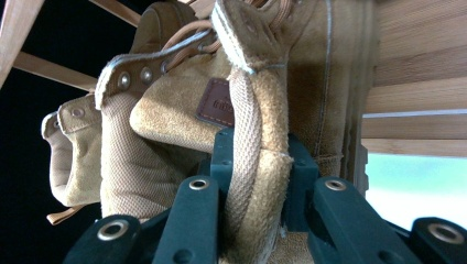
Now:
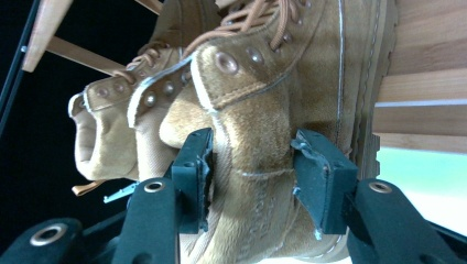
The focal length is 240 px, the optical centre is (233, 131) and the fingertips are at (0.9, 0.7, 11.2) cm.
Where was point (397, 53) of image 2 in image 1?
[380, 64]
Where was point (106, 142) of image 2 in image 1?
[83, 165]
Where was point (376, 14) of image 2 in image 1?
[362, 27]
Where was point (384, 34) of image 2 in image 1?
[370, 46]
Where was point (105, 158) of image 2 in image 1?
[83, 183]
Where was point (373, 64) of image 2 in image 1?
[362, 71]
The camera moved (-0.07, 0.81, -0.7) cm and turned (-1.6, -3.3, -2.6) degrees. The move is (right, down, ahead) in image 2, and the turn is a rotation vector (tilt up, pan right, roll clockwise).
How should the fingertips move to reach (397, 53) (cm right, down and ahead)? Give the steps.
In image 1: (380, 64)
Lens distortion: small
Corrected for the turn = (380, 64) rotated by (1.6, 3.3, 2.6) degrees = (404, 61)
Shift in y = 61 - 53 = 8 px, too small to triangulate
Estimated depth ≈ 16.8 cm
Right of the camera ≈ 11.6 cm
Down from the camera ≈ -5.6 cm
From the fingertips = (right, down, depth) - fingertips = (11.6, -5.6, 16.8) - (0.9, 0.7, 11.2) = (10.7, -6.3, 5.6) cm
Between the fingers? no
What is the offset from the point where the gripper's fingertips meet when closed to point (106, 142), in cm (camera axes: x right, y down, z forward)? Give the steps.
In image 1: (83, 165)
Lens distortion: small
Corrected for the turn = (83, 165) rotated by (1.6, 3.3, 2.6) degrees = (101, 151)
Shift in y = 151 - 142 = 9 px, too small to triangulate
Estimated depth ≈ 23.3 cm
Right of the camera = (x - centre x) * depth / focal length = (106 - 233) * 23.3 / 240 = -12.3 cm
Down from the camera = (y - centre y) * depth / focal length = (142 - 131) * 23.3 / 240 = 1.1 cm
From the fingertips = (right, down, depth) - fingertips = (-12.3, 1.1, 23.3) - (0.9, 0.7, 11.2) = (-13.2, 0.4, 12.1) cm
Between the fingers? no
